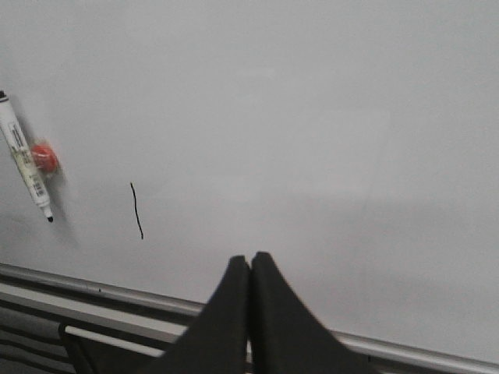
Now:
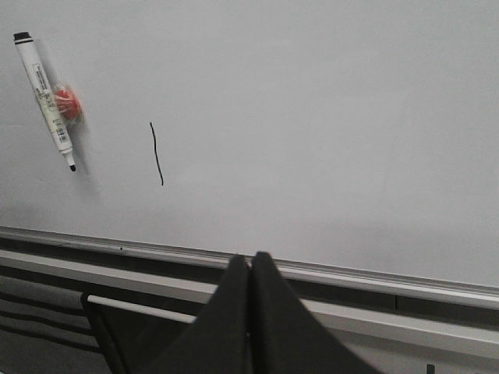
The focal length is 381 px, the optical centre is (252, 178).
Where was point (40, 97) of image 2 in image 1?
[16, 154]
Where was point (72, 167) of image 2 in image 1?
[50, 219]
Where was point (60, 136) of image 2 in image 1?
[37, 191]
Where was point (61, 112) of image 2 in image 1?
[38, 168]
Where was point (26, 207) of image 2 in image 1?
[1, 244]
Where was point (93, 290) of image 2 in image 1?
[70, 322]
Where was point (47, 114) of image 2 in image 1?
[24, 170]
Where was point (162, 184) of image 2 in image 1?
[142, 238]
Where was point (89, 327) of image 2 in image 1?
[66, 355]
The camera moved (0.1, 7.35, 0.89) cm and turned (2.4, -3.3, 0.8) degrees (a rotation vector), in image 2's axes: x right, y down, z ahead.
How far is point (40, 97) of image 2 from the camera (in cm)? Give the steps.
Same point in image 1: (16, 154)
Lens distortion: small
Corrected for the turn = (16, 154) rotated by (-2.4, 3.3, -0.8) degrees = (45, 174)
Disparity in y = 174 - 97 = 77 px
Pixels from centre = 174 - 178 = -4 px
Depth = (focal length * move down - pixels from centre * move ahead) / disparity = (381 * 7.35 - (-4) * 0.89) / 77 = (2800.35 - (-3.56)) / 77 = 2803.91 / 77 = 36.4 cm
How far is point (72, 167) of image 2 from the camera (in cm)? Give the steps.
Same point in image 1: (50, 219)
Lens distortion: small
Corrected for the turn = (50, 219) rotated by (-2.4, 3.3, -0.8) degrees = (77, 236)
Disparity in y = 236 - 167 = 69 px
Pixels from centre = 236 - 178 = 58 px
Depth = (focal length * move down - pixels from centre * move ahead) / disparity = (381 * 7.35 - 58 * 0.89) / 69 = (2800.35 - 51.62) / 69 = 2748.73 / 69 = 39.8 cm
